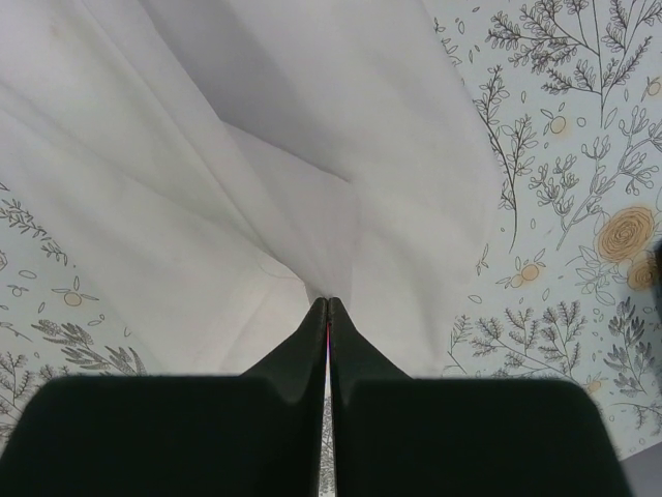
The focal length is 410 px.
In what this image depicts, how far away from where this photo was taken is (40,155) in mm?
192

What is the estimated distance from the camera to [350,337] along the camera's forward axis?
0.340 feet

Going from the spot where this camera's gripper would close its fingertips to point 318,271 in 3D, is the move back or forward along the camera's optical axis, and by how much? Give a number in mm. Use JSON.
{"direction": "forward", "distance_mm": 87}

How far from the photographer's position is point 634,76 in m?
0.214

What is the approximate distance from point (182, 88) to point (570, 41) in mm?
191

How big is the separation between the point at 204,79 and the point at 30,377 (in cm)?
21.4

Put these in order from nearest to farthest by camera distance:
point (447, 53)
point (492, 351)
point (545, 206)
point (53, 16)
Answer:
1. point (53, 16)
2. point (447, 53)
3. point (545, 206)
4. point (492, 351)

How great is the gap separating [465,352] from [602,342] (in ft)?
0.358

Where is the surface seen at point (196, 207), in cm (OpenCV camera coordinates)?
(-7.1, -2.4, 21.2)

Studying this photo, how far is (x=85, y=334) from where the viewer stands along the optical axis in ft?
0.794

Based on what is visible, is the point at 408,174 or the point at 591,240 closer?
the point at 408,174

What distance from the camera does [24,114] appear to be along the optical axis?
7.16 inches

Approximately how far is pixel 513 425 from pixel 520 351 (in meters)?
0.298

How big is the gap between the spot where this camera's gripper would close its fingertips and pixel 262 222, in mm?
83

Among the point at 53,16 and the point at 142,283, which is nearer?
the point at 53,16

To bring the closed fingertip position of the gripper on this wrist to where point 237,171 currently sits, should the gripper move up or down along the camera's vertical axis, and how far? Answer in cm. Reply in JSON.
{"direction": "up", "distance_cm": 6.0}

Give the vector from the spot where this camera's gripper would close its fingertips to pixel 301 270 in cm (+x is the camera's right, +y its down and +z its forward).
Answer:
(-1.6, -0.9, 8.6)

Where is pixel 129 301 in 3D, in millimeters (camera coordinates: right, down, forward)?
(-117, 28, 234)

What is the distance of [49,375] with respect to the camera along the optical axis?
252 millimetres

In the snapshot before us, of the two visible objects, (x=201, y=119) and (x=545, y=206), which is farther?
(x=545, y=206)

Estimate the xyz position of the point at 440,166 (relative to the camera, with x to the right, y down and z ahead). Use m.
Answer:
(0.059, -0.047, 0.219)

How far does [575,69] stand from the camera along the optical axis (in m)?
0.209

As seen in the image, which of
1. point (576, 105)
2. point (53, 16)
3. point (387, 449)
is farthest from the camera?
point (576, 105)

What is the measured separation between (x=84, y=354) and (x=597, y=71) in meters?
0.333

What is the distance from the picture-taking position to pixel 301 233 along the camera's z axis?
222 mm

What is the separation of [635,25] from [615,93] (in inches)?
1.25

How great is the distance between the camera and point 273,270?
0.238 meters
